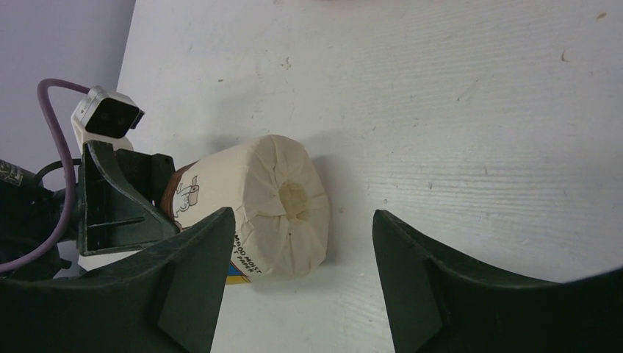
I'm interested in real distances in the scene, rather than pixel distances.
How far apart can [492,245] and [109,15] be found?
87.5 centimetres

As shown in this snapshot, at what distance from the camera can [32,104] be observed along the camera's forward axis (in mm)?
626

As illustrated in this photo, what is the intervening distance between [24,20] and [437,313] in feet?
2.822

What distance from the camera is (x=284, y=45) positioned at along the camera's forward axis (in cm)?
37.4

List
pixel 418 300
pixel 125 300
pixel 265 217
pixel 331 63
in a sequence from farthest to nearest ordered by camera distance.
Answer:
pixel 331 63, pixel 265 217, pixel 418 300, pixel 125 300

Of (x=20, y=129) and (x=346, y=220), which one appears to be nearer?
(x=346, y=220)

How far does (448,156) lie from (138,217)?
249mm

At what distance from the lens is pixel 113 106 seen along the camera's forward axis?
1.021ft

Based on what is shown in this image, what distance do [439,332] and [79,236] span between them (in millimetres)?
300

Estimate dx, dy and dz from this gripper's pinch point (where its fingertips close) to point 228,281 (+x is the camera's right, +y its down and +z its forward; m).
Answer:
(-0.059, 0.063, 0.096)

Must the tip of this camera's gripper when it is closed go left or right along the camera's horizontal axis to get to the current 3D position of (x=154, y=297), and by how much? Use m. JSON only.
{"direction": "left", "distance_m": 0.032}

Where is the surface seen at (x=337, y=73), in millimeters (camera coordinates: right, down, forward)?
(28, -101, 317)

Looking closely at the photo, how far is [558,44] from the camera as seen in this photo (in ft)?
0.675

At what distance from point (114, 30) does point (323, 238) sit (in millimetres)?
761

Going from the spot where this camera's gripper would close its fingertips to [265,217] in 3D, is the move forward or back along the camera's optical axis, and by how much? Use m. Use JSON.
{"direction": "forward", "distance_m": 0.079}

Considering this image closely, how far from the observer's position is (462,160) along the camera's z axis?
230 millimetres

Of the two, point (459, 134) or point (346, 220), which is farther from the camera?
point (346, 220)

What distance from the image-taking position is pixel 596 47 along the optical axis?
7.62 inches

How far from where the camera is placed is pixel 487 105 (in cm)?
22.6

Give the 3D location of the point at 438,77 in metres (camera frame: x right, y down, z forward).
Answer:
(0.103, -0.078, 0.252)

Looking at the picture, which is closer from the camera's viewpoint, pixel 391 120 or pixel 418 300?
pixel 418 300

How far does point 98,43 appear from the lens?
0.707 meters

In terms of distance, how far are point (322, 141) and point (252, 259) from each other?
0.140 m

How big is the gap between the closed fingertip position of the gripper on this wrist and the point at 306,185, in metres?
0.115

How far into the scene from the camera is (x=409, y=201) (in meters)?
0.249

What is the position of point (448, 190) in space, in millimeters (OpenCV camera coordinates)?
(102, 11, 232)

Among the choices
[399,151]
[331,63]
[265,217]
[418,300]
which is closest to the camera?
[418,300]
